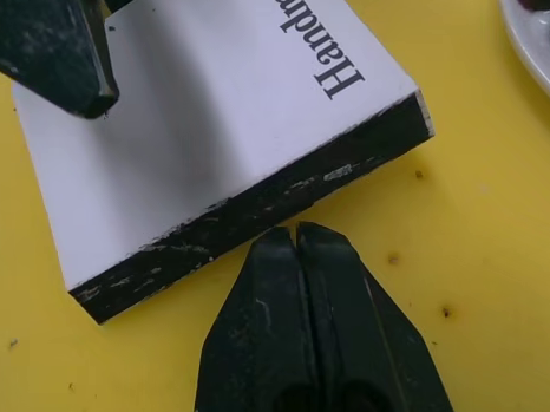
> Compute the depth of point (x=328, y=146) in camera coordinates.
9.1 centimeters
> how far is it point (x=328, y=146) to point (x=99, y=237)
5.1 centimeters
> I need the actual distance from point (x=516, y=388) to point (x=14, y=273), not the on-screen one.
11.5 centimeters
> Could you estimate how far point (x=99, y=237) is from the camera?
9.5 centimeters
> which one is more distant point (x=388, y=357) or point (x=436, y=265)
point (x=436, y=265)
